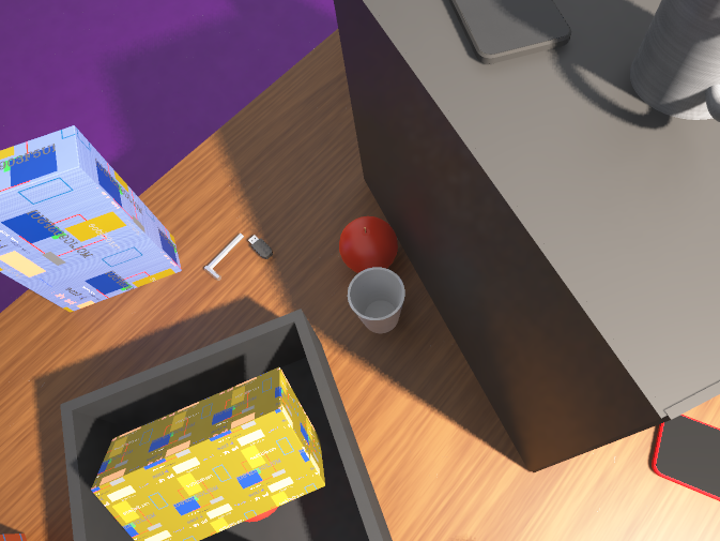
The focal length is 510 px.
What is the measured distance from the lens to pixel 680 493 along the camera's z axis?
1.741 ft

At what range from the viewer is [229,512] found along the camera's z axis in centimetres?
45.7

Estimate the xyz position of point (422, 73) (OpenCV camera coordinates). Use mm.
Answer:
(45, -142, 363)

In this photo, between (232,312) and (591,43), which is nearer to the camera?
(591,43)

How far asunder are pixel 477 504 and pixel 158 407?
0.375 m

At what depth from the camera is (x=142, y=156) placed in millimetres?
1701

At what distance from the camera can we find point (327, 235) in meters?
0.713

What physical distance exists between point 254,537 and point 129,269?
1.187ft

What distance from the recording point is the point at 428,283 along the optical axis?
0.632m

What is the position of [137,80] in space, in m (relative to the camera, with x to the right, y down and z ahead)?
(-0.814, -0.694, 1.863)

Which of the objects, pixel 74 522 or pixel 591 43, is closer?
pixel 591 43

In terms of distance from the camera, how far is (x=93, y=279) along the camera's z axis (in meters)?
0.659

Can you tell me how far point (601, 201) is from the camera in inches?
11.92

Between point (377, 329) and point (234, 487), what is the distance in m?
0.245

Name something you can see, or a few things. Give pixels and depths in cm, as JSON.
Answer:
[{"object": "cup", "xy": [377, 298], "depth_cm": 65.2}, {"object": "USB stick", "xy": [261, 248], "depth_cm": 70.3}, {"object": "hex key", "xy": [220, 257], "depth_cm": 70.9}]

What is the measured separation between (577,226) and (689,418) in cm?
39.3

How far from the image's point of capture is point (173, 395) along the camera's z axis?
22.98 inches

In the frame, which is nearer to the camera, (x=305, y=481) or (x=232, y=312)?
(x=305, y=481)
